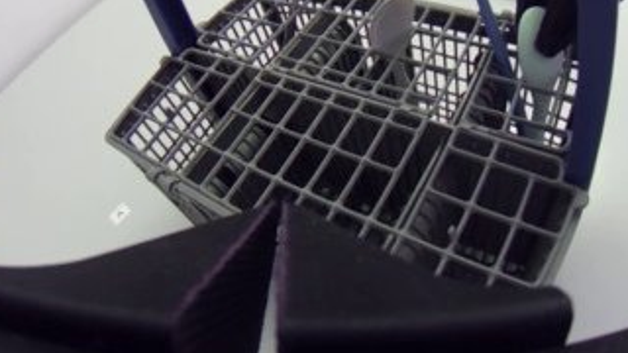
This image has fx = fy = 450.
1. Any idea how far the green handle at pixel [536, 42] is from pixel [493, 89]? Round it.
0.03 m
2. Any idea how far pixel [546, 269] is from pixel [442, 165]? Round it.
0.06 m
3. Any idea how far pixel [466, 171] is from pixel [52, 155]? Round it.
0.42 m
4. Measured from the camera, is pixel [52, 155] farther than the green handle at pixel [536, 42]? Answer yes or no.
Yes
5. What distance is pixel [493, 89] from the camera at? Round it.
0.18 m
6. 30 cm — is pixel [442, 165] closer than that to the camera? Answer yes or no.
Yes
